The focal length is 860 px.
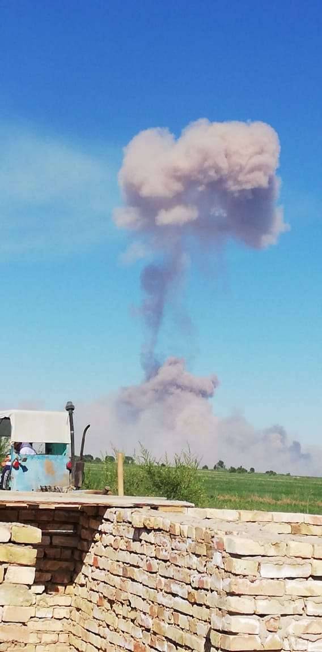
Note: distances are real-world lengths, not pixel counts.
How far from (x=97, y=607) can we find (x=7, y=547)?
2.25 metres

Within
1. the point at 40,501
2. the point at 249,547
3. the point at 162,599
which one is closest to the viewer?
the point at 249,547

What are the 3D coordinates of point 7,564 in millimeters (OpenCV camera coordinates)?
(-1525, 2367, 8484)

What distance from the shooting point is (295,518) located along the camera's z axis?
1020 cm

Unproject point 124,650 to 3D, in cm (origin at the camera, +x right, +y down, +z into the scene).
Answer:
(-40, 356, 937)

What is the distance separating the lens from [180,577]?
26.6 ft

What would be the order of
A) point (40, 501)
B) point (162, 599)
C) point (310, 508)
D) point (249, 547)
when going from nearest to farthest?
1. point (249, 547)
2. point (162, 599)
3. point (40, 501)
4. point (310, 508)

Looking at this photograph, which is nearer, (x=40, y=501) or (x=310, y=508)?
(x=40, y=501)

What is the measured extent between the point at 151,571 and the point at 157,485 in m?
21.1

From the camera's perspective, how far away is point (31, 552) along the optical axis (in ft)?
28.2

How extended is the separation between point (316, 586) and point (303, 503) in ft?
153

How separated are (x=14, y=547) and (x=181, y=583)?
5.70ft

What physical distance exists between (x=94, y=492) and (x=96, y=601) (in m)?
3.71

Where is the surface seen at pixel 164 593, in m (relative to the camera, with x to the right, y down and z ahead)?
(0.04, 2.66, 8.49)

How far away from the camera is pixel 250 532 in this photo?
7.77m

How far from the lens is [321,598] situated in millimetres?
7148

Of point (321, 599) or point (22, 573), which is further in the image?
point (22, 573)

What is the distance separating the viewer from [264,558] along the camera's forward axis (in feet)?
23.0

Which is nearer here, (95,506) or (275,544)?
(275,544)

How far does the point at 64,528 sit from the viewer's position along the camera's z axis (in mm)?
11375

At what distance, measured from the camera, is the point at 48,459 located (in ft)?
60.1

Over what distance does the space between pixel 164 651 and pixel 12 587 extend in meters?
1.62

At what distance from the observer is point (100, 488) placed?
30.9m
